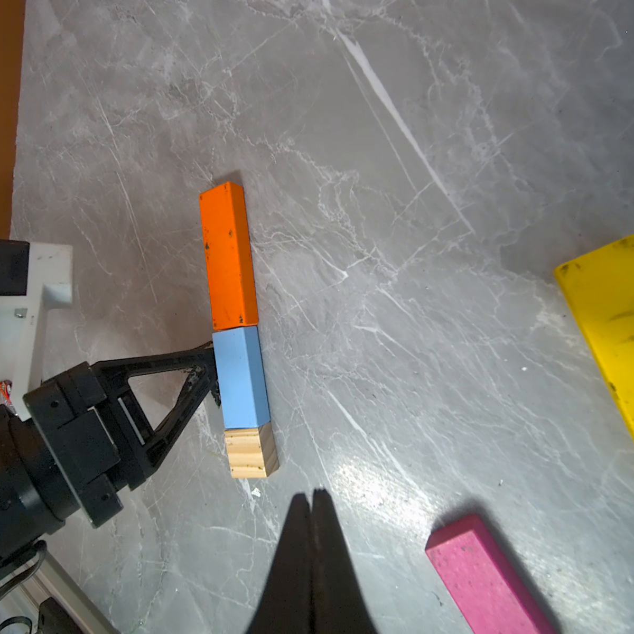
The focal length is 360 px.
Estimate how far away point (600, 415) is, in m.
0.151
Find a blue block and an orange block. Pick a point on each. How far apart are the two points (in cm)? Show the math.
Blue block: pixel (243, 379), depth ≈ 22.8 cm
Orange block: pixel (230, 257), depth ≈ 23.1 cm
Gap across the image ≈ 7.4 cm
Depth gap = 23.1 − 22.8 = 0.3 cm
Distance = √(gap across the image² + depth gap²) = √(7.4² + 0.3²) = 7.4 cm
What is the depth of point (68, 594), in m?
0.370
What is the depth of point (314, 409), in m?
0.220
